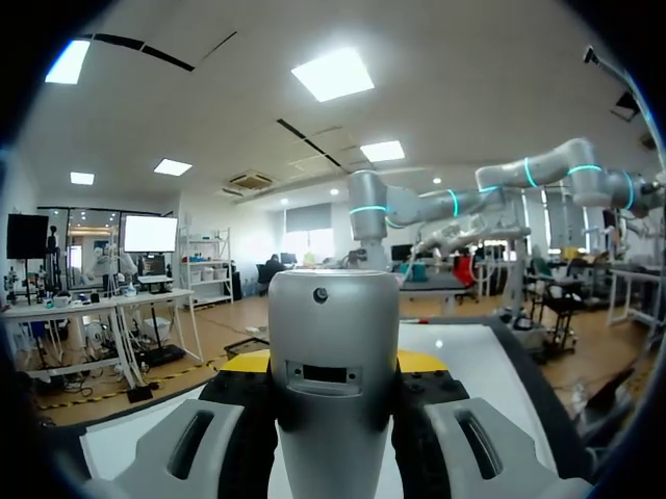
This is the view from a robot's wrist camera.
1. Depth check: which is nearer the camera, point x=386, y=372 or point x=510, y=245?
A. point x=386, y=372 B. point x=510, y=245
A
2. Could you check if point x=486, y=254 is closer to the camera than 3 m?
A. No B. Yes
A
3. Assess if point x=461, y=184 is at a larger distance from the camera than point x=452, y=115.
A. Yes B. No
A
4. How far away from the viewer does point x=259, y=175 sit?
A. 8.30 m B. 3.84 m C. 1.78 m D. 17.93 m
B
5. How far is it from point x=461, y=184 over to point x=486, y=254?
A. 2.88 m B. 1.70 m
B
